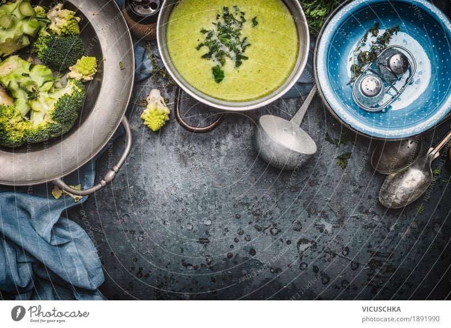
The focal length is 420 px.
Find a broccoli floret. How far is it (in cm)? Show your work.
Location: (55, 111)
Edge pixels: (27, 140), (82, 83)
Apparent size = √((82 − 27)² + (140 − 83)²) = 79 px
Real size ≈ 11.5 cm
Depth = focal length × real size ÷ apparent size = 420 × 11.5 ÷ 79 = 61.1 cm
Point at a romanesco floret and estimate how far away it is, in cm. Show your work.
Location: (155, 111)
Edge pixels: (155, 131), (156, 89)
Apparent size = √((156 − 155)² + (131 − 89)²) = 42 px
Real size ≈ 6.4 cm
Depth = focal length × real size ÷ apparent size = 420 × 6.4 ÷ 42 = 64.0 cm
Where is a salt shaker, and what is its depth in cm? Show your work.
Location: (392, 65)
Edge pixels: (382, 77), (402, 53)
Apparent size = √((402 − 382)² + (77 − 53)²) = 31 px
Real size ≈ 4.7 cm
Depth = focal length × real size ÷ apparent size = 420 × 4.7 ÷ 31 = 63.7 cm
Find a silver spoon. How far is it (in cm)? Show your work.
Location: (284, 139)
Edge pixels: (268, 163), (316, 87)
Apparent size = √((316 − 268)² + (163 − 87)²) = 90 px
Real size ≈ 13.6 cm
Depth = focal length × real size ÷ apparent size = 420 × 13.6 ÷ 90 = 63.5 cm
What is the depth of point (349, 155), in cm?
66.8
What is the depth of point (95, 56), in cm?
63.1
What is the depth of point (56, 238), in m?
0.658
